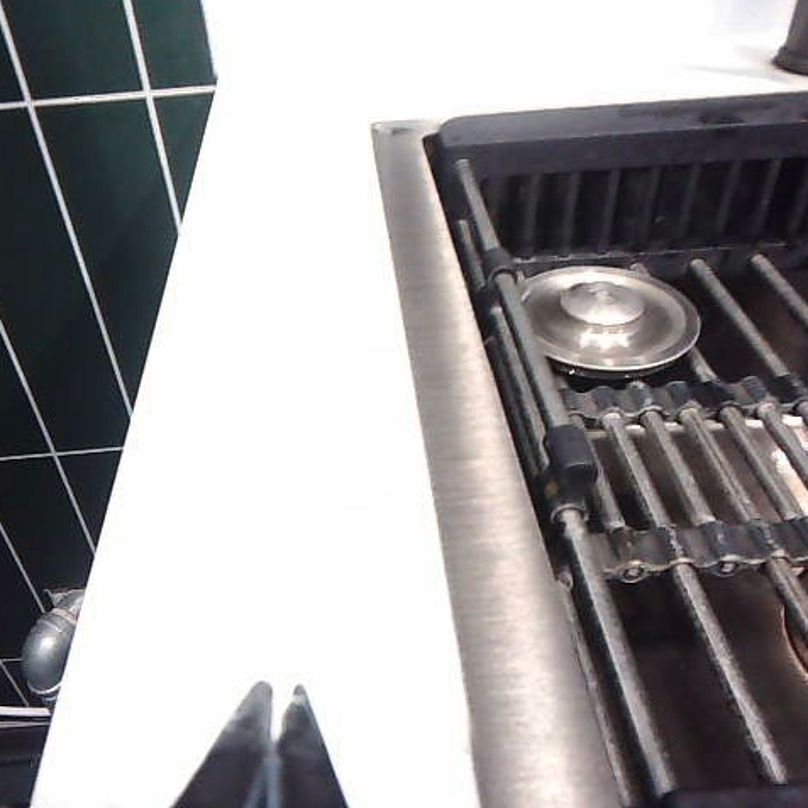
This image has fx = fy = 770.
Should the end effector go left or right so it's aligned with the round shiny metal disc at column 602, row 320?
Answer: right
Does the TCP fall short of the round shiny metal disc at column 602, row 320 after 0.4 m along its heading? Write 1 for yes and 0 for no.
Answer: 0
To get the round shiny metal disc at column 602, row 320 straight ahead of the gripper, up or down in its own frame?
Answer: down
